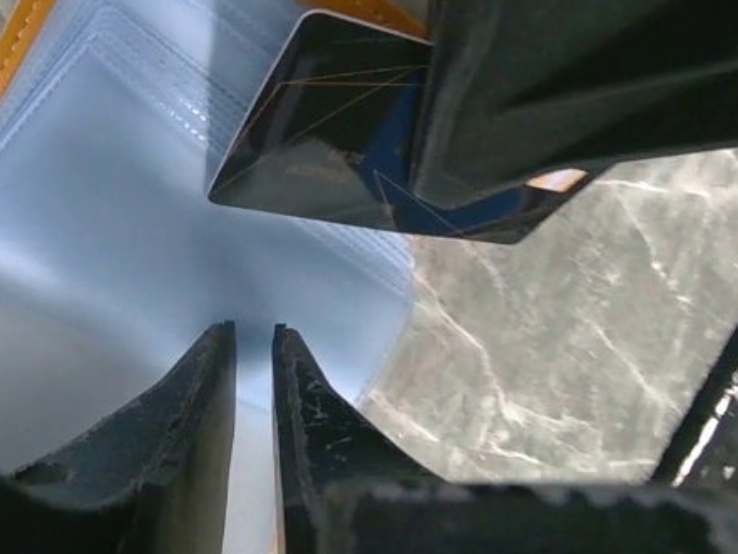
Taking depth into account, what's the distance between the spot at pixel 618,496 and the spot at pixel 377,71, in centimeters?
10.9
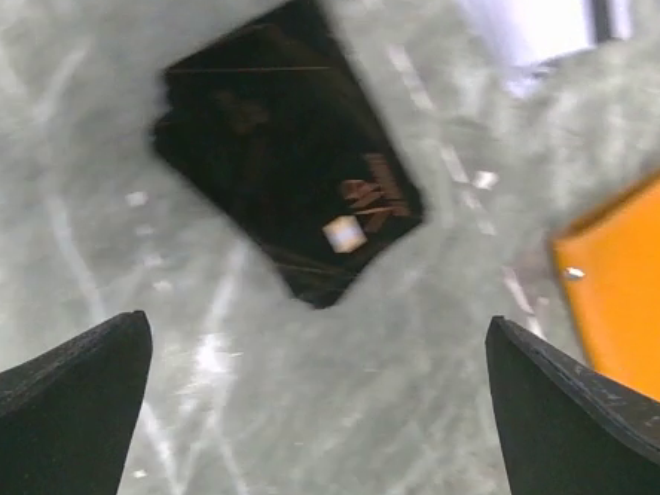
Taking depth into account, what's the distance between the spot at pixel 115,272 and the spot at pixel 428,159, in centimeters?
11.6
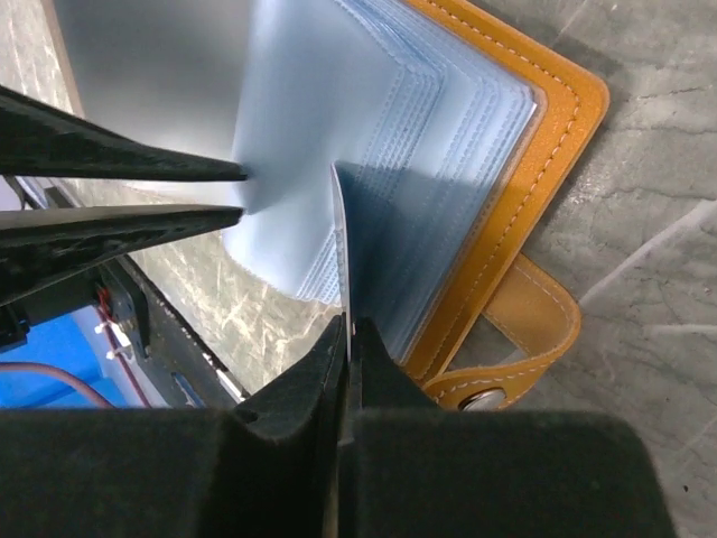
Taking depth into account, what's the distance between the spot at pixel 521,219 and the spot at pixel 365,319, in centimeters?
5.5
